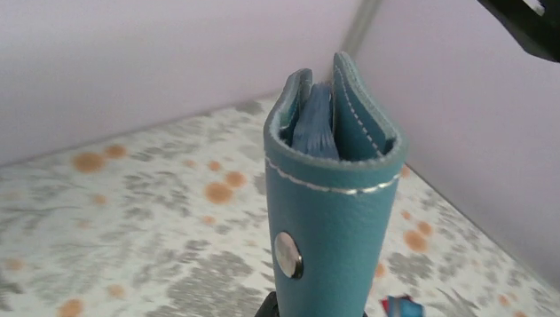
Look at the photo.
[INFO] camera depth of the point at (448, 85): 72 centimetres
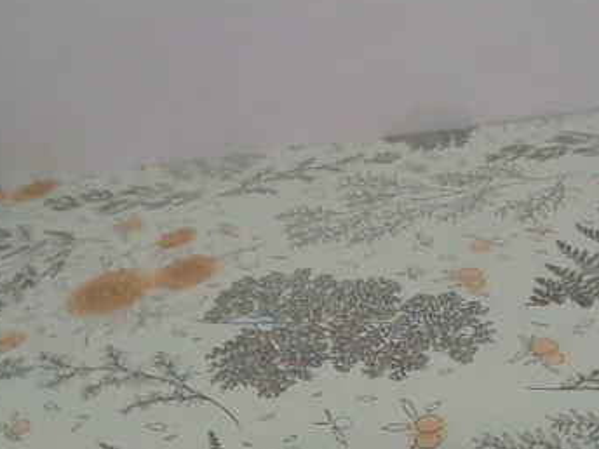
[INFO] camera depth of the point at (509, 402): 27 centimetres
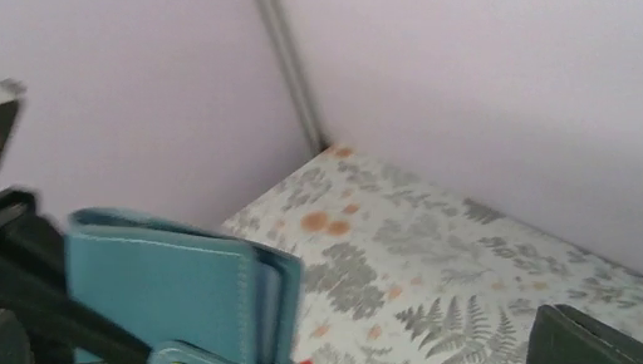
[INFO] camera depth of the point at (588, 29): 46 centimetres
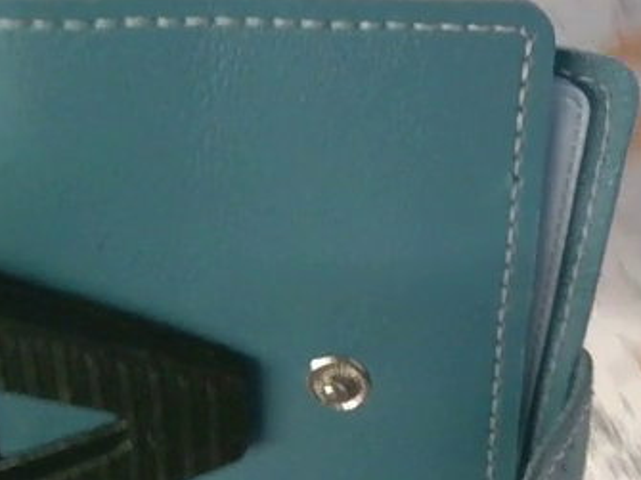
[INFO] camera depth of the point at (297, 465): 12 centimetres
